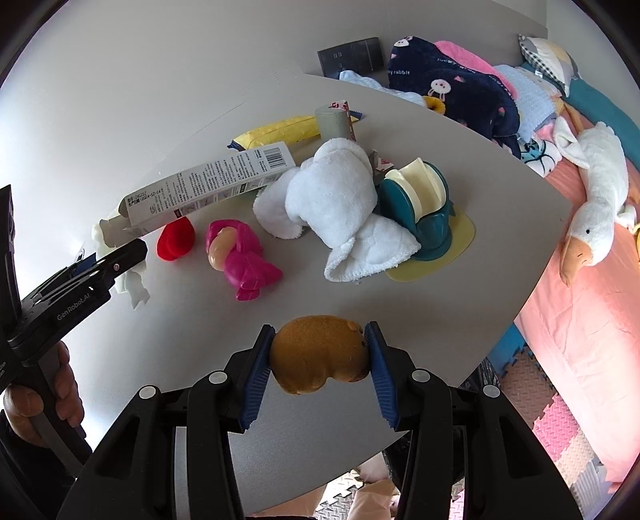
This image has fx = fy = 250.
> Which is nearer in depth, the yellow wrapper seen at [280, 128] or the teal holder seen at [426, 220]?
The nearer one is the teal holder.
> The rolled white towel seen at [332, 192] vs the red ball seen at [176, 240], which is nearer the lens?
The rolled white towel, by the look of it.
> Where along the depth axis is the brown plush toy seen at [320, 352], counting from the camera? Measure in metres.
That's 0.099m.
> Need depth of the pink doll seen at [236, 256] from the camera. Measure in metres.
Depth: 0.156m.
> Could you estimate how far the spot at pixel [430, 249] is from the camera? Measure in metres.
It's roughly 0.155m from the lens.
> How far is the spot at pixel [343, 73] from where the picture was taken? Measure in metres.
About 0.402m.
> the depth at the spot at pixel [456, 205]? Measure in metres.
0.169m from the camera.
